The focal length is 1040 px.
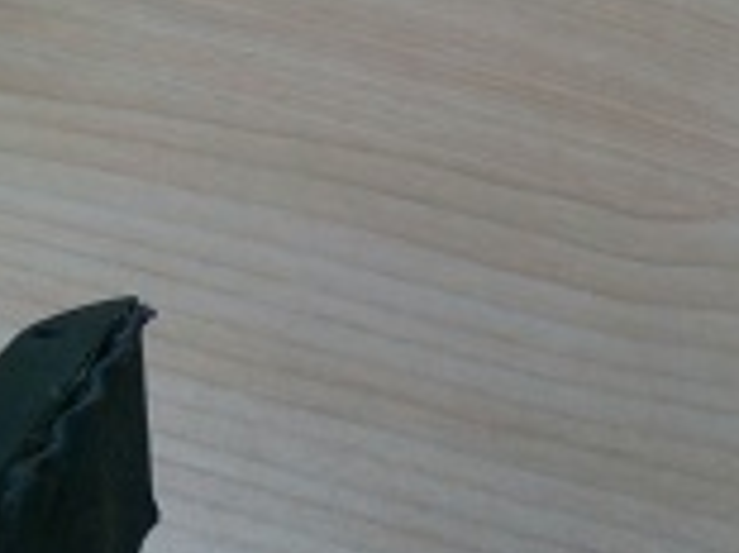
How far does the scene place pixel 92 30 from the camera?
21.2 cm

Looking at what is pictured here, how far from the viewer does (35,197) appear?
0.185m

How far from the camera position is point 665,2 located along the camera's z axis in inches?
8.47

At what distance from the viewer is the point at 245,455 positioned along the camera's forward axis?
0.154 m

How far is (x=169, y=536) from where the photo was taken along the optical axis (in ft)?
0.480

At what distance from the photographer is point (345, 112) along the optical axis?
0.197 meters

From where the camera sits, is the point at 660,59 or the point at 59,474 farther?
the point at 660,59

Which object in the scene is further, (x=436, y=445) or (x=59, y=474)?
(x=436, y=445)

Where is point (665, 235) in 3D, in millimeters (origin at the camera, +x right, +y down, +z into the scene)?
(51, -7, 178)

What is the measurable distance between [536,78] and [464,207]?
0.036 metres

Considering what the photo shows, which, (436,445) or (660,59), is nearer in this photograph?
(436,445)

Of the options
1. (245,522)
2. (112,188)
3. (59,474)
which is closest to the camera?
(59,474)

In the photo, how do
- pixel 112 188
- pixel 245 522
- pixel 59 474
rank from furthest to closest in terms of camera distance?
pixel 112 188 > pixel 245 522 > pixel 59 474

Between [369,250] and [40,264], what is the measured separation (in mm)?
56

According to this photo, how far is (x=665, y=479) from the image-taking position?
0.151 m

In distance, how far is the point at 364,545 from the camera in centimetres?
14.5

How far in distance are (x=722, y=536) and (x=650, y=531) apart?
0.010m

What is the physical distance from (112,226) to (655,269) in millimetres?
93

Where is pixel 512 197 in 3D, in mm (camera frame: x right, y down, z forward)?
(25, -14, 184)

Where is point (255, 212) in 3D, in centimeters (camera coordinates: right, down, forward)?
(-2.0, -1.1, 18.2)

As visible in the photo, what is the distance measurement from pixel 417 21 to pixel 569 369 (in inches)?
3.39

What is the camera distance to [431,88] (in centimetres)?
20.1

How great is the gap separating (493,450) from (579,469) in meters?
0.013
